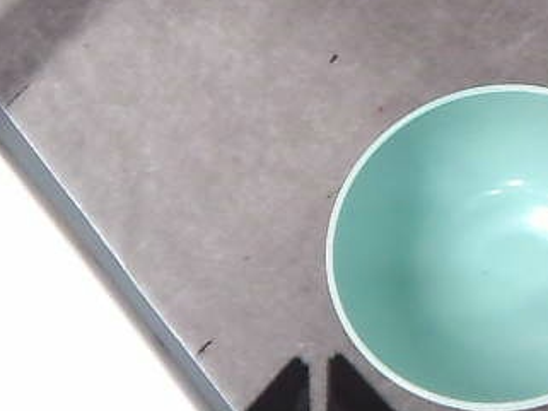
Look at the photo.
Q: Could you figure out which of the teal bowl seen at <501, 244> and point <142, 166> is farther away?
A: point <142, 166>
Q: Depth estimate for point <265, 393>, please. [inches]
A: 4.2
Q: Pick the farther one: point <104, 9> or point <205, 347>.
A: point <104, 9>
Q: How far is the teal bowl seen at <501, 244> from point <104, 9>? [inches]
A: 11.6
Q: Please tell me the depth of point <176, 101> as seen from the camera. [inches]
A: 16.9
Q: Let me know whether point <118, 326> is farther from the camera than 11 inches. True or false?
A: true
